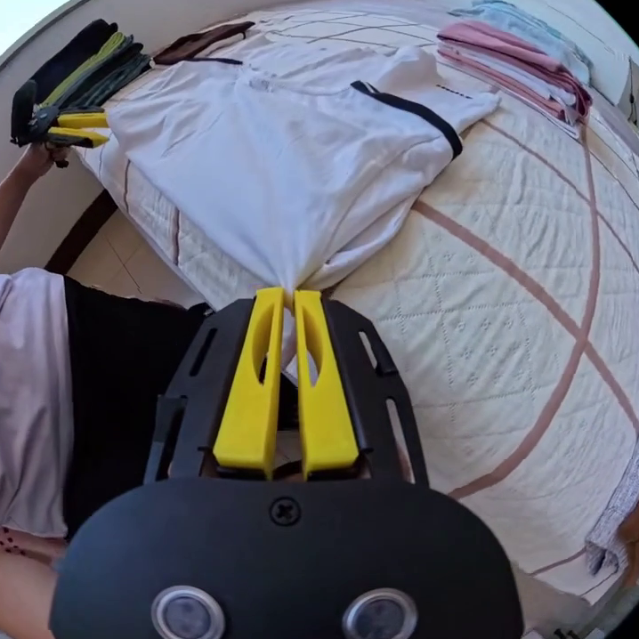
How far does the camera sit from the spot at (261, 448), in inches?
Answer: about 2.3 in
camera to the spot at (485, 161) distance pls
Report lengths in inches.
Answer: about 7.3 in
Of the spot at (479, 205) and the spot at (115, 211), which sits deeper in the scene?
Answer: the spot at (115, 211)
